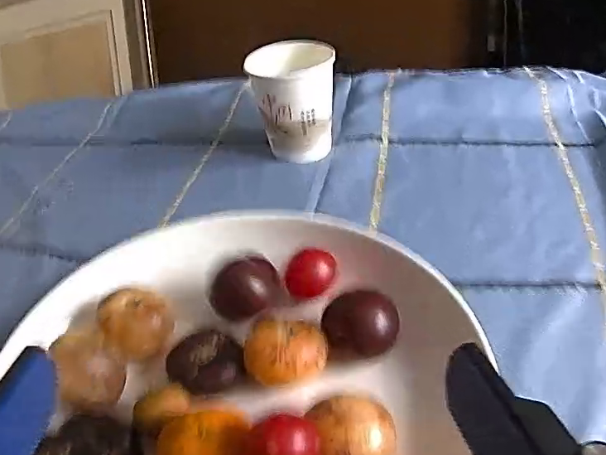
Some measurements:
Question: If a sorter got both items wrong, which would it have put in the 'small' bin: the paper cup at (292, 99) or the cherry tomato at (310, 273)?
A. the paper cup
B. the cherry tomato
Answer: A. the paper cup

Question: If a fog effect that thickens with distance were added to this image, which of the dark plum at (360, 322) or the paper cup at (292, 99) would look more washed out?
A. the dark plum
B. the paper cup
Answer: B. the paper cup

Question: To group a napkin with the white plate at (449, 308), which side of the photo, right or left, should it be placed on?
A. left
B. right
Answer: B. right

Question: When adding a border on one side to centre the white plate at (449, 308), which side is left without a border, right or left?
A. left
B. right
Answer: A. left

